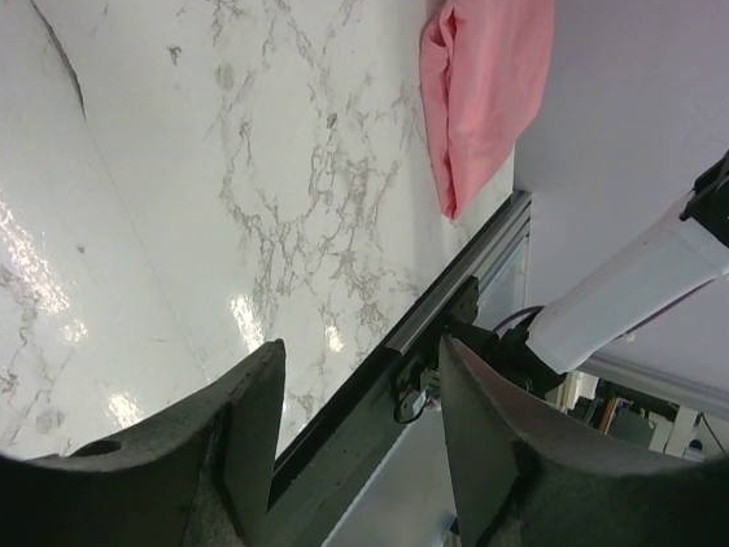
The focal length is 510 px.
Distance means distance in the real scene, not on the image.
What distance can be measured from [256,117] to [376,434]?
36.5 cm

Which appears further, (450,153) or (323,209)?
(450,153)

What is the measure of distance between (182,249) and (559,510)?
257 mm

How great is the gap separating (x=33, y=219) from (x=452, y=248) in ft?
1.455

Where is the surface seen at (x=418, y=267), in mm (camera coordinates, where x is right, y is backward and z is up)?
(56, -527, 6)

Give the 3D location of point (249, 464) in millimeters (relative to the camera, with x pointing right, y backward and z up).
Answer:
(-23, -102, -39)

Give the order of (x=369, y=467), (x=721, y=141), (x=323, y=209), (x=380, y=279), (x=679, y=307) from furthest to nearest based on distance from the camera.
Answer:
(x=679, y=307)
(x=721, y=141)
(x=369, y=467)
(x=380, y=279)
(x=323, y=209)

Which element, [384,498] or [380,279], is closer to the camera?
[380,279]

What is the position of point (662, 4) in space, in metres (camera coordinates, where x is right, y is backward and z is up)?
(0.328, -0.561, 0.297)

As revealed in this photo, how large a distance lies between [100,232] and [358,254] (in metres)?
0.223

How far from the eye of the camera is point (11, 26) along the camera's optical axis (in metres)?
0.191

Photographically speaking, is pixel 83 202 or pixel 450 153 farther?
pixel 450 153

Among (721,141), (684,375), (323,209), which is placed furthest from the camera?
(684,375)

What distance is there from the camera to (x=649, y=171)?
66.4cm

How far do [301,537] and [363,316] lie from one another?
21.2 centimetres

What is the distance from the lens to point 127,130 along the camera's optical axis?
9.33 inches

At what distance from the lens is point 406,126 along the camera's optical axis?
1.432 ft

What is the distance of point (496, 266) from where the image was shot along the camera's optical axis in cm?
71.8

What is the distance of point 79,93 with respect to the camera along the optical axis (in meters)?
0.216

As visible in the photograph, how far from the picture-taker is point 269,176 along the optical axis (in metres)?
0.319

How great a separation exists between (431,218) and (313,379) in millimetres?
209

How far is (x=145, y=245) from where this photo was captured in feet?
0.854

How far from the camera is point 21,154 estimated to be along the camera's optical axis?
8.00 inches
